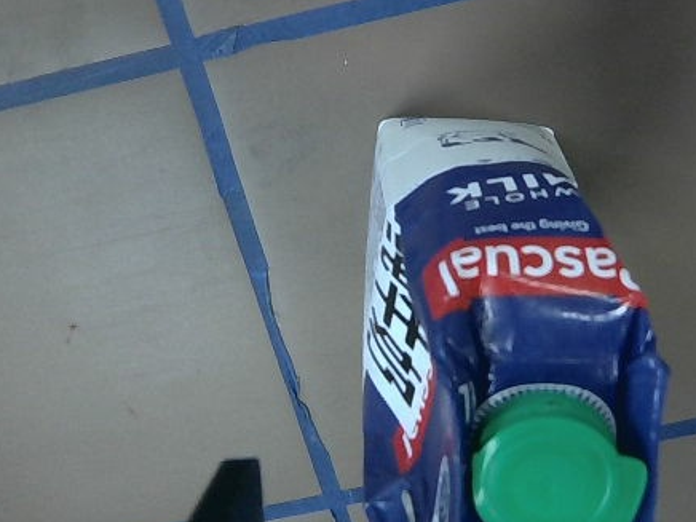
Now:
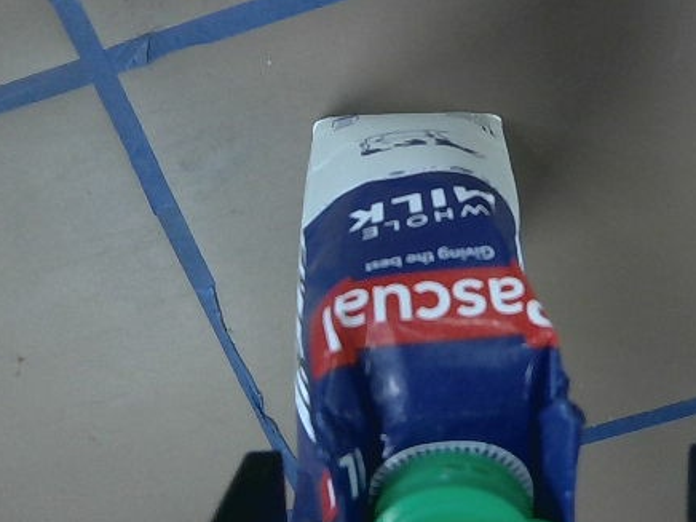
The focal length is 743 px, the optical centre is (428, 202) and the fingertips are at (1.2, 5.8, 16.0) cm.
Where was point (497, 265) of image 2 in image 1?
[591, 237]
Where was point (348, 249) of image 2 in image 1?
[454, 217]
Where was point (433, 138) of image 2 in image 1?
[506, 137]
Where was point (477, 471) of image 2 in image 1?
[573, 409]
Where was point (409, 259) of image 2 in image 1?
[513, 226]
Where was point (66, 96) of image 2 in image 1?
[153, 78]
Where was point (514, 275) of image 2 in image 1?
[607, 246]
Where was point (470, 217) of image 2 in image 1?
[563, 197]
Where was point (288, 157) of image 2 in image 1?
[351, 152]
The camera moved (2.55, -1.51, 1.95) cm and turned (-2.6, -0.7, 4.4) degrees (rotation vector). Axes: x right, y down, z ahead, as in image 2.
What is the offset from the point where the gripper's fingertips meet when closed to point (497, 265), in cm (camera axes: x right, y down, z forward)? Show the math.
Match in image 1: (591, 237)
Lens distortion: small
With the camera's turn undone = (591, 237) rotated by (2.6, 0.7, -4.4) degrees = (601, 190)
Shift in x = 601 − 497 = 104 px
Pixels from centre = 601 − 428 = 173 px
Depth = (focal length × move right − pixels from centre × move ahead) ÷ shift = (743 × 2.55 − 173 × 1.95) ÷ 104 = (1894.65 − 337.35) ÷ 104 = 1557.3 ÷ 104 = 15.0 cm
Right of the camera = (x − centre x) × depth ÷ focal length = (497 − 428) × 15.0 ÷ 743 = 1.4 cm
Down from the camera = (y − centre y) × depth ÷ focal length = (265 − 202) × 15.0 ÷ 743 = 1.3 cm
Offset = (right, down, depth) − fingertips = (1.4, 1.3, 15.0) − (1.2, 5.8, 16.0) = (0.2, -4.5, -1.0) cm
Is that point where the fingertips would close? no
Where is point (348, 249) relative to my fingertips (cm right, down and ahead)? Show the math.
Match in image 1: (454, 217)
Lens distortion: small
With the camera's turn undone = (454, 217) rotated by (2.6, 0.7, -4.4) degrees = (463, 181)
Shift in x = 463 − 348 = 115 px
Pixels from centre = 463 − 428 = 35 px
Depth = (focal length × move right − pixels from centre × move ahead) ÷ shift = (743 × 2.55 − 35 × 1.95) ÷ 115 = (1894.65 − 68.25) ÷ 115 = 1826.4 ÷ 115 = 15.9 cm
Right of the camera = (x − centre x) × depth ÷ focal length = (348 − 428) × 15.9 ÷ 743 = -1.7 cm
Down from the camera = (y − centre y) × depth ÷ focal length = (249 − 202) × 15.9 ÷ 743 = 1.0 cm
Offset = (right, down, depth) − fingertips = (-1.7, 1.0, 15.9) − (1.2, 5.8, 16.0) = (-2.9, -4.8, -0.1) cm
Is that point where the fingertips would close? no
